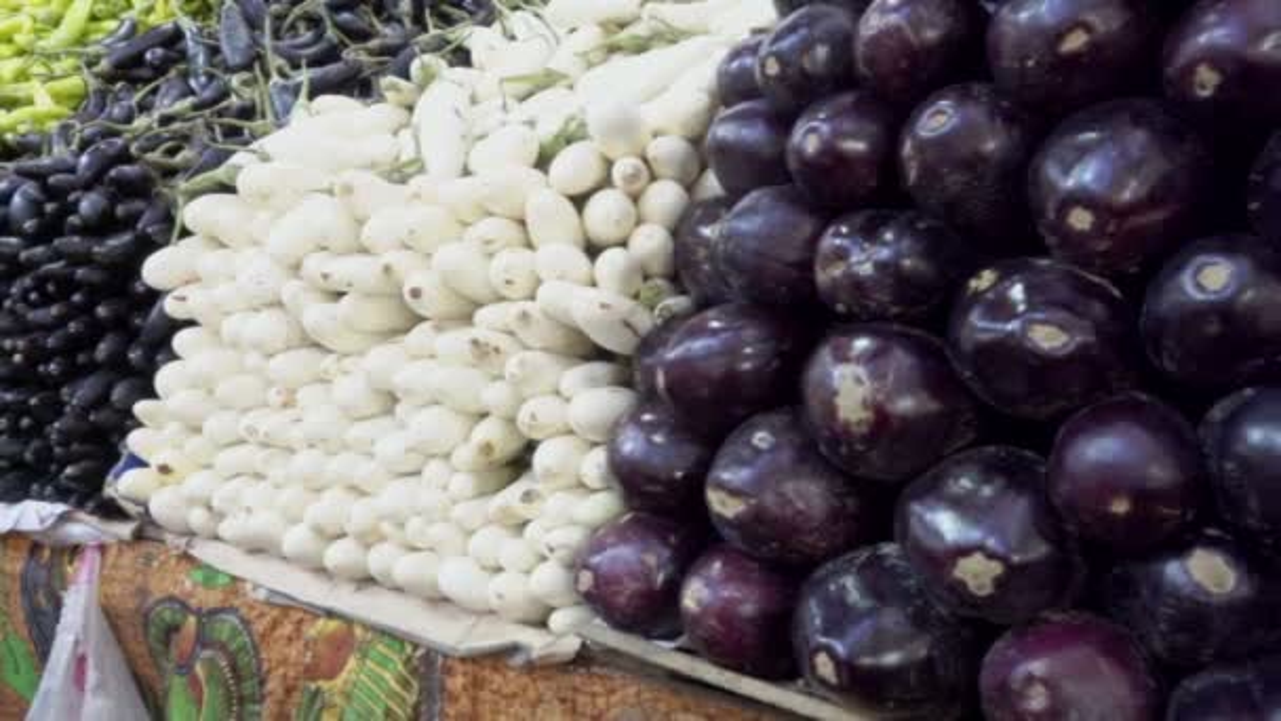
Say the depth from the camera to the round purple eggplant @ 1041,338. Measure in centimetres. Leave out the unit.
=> 110
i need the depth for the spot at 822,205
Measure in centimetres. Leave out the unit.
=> 126
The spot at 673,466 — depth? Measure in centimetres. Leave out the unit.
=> 138
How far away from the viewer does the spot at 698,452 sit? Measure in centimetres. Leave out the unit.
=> 137
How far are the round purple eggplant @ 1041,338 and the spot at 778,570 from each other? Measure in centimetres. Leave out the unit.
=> 28
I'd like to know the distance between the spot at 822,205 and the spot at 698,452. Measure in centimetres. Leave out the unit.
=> 21
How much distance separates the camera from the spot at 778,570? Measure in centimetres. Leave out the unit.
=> 129
